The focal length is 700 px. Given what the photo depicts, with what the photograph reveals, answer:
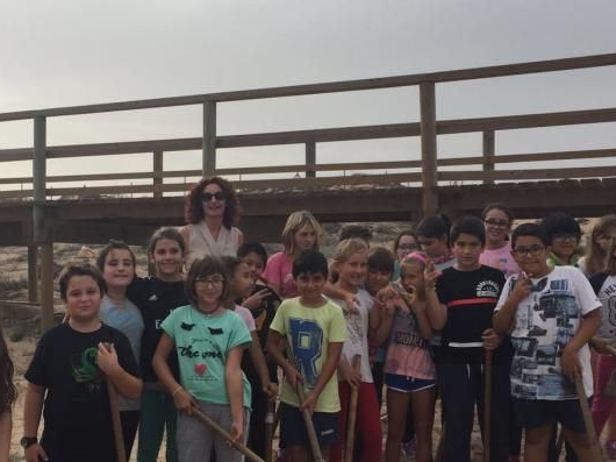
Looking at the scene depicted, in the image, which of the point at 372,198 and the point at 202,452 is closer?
the point at 202,452

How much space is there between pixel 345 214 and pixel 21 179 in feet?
17.3

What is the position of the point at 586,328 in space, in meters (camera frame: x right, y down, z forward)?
(1.55, 0.55, 4.04)

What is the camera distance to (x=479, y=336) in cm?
433

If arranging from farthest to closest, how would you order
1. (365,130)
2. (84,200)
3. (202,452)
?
(84,200) → (365,130) → (202,452)

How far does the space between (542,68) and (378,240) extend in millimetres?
16321

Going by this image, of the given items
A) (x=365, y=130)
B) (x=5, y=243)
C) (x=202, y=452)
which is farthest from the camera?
(x=5, y=243)

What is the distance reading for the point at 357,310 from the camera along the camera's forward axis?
431 cm

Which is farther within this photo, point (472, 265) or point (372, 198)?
point (372, 198)

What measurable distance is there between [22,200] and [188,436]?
7.84 metres

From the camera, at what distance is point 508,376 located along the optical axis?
444 centimetres

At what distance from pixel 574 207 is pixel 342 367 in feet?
15.9

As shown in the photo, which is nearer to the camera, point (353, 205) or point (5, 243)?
point (353, 205)

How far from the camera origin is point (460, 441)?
14.2 ft

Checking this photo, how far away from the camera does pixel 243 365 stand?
3963mm

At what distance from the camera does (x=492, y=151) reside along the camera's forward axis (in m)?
7.63

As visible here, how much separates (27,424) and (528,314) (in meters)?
2.82

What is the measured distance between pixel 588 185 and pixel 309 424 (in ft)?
15.9

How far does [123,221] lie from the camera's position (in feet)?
35.8

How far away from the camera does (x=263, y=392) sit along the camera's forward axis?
4.08m

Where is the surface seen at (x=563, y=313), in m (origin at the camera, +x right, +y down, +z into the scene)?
(1.45, 0.47, 4.12)

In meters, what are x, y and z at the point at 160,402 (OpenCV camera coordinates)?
(-0.84, 0.97, 3.89)

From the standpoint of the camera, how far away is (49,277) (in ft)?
33.1
